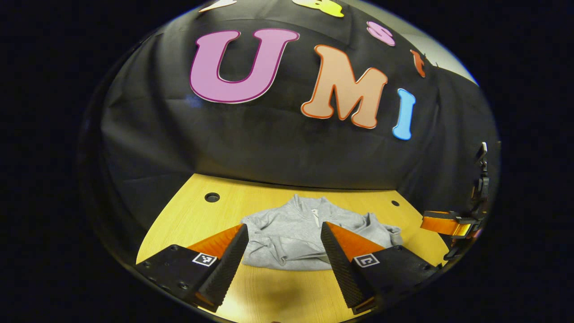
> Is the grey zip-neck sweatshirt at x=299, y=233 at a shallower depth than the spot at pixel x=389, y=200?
yes
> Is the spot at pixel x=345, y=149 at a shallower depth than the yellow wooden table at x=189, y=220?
no
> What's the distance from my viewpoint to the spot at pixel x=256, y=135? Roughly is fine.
45 cm
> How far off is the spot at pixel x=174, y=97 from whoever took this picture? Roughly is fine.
32 cm
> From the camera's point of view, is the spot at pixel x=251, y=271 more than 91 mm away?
yes
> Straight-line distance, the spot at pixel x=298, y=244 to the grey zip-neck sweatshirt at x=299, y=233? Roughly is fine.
4 cm
